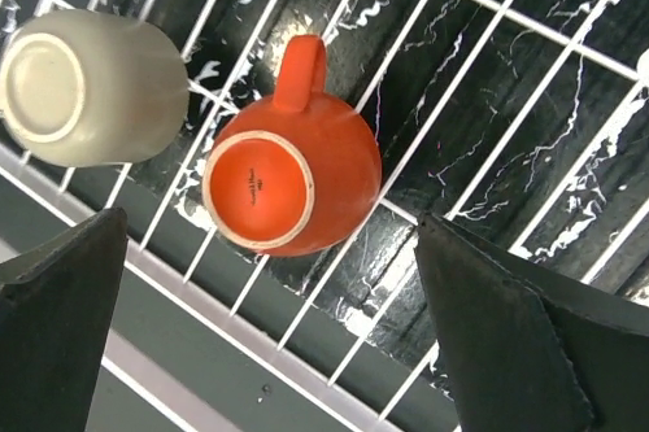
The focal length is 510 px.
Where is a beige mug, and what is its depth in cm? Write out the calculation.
Pixel: (88, 90)
Edges: (18, 31), (165, 145)
Apparent size = sqrt((165 - 18)^2 + (145 - 31)^2) = 186 px
Real size ≈ 7.2 cm
Depth = focal length * real size / apparent size = 510 * 7.2 / 186 = 19.7 cm
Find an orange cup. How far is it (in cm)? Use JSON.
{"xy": [292, 168], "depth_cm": 15.5}
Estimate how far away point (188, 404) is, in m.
0.180
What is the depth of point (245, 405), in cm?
28.4
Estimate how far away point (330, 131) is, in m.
0.171
